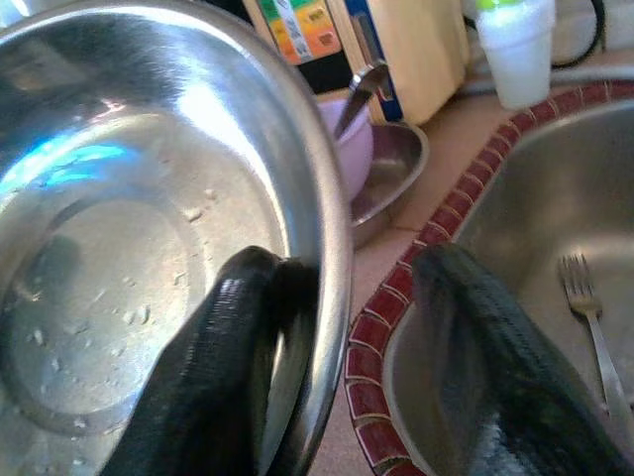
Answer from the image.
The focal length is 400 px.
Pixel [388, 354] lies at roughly 0.207 m from the camera.
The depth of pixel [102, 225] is 0.147 m.
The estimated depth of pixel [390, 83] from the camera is 0.325 m.
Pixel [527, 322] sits 0.066 m from the camera.
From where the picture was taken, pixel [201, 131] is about 0.136 m away.
